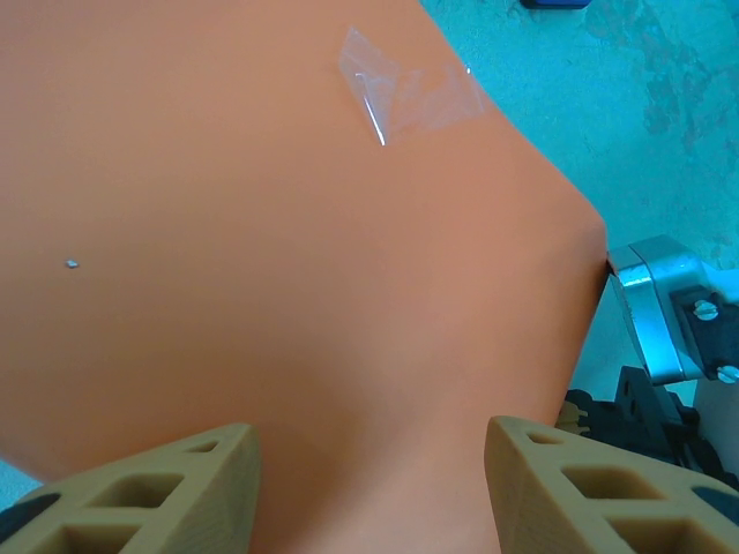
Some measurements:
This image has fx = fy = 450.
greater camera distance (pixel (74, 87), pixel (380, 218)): Pixel (380, 218).
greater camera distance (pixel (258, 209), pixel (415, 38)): Pixel (415, 38).
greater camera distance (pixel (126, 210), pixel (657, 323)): Pixel (657, 323).
